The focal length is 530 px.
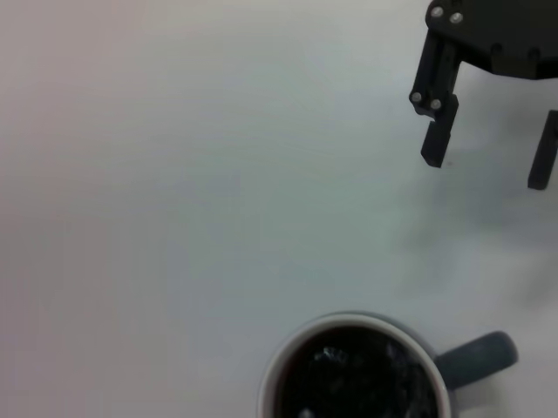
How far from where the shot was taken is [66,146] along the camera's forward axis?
328 mm

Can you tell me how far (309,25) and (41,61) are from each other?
0.17 meters

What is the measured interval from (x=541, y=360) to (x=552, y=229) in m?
0.06

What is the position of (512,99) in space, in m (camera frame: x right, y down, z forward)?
(0.117, -0.055, 0.262)

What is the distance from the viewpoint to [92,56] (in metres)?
0.34

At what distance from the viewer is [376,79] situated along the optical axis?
0.934ft

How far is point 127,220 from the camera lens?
0.31 m

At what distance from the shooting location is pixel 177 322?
0.28 metres

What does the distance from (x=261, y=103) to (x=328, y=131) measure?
0.142 feet

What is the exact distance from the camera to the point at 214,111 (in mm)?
307

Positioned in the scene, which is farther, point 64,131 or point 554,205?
point 64,131

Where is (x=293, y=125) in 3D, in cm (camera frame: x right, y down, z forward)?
(1.1, -4.7, 29.1)

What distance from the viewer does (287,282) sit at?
0.885ft

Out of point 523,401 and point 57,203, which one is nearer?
point 523,401

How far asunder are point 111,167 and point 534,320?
238 mm

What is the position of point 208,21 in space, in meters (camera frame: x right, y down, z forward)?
(-0.038, -0.113, 0.317)

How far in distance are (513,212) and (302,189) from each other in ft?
0.33

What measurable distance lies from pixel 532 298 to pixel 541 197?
0.05m

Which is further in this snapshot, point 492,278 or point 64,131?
point 64,131

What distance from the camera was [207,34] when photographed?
31.7 cm

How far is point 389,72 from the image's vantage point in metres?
0.28
